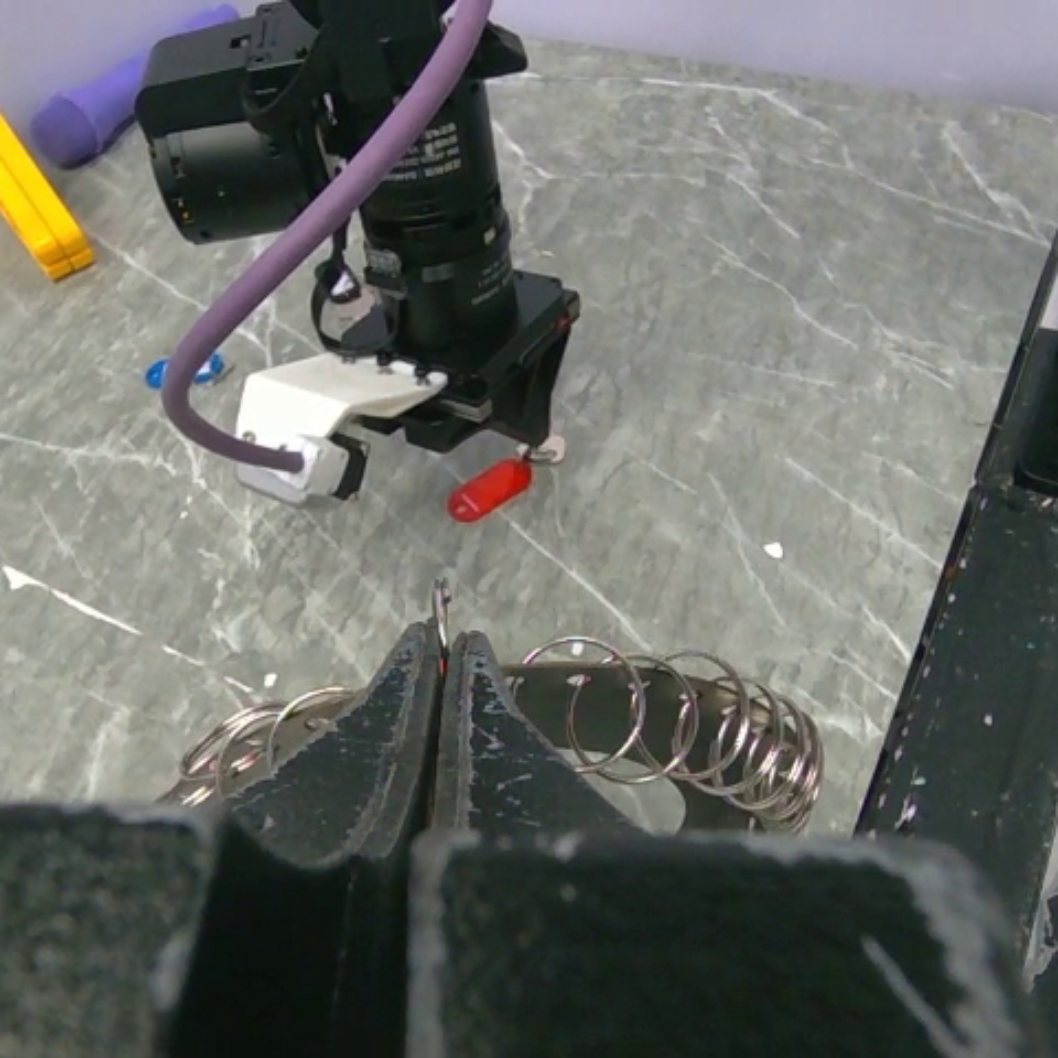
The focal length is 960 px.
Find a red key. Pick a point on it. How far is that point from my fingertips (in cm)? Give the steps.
Where the fingertips would meet: pixel (452, 647), depth ≈ 14.9 cm
Red key: pixel (503, 479), depth ≈ 49.3 cm
Ahead = object depth - fingertip depth = 49.3 - 14.9 = 34.4 cm
Right of the fingertips ≈ 1.2 cm
Down from the fingertips ≈ -4.6 cm
Straight-line distance = √(ahead² + right² + down²) = √(34.4² + 1.2² + (-4.6)²) = 34.7 cm
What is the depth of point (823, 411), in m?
0.50
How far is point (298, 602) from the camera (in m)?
0.47
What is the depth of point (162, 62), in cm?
33.2
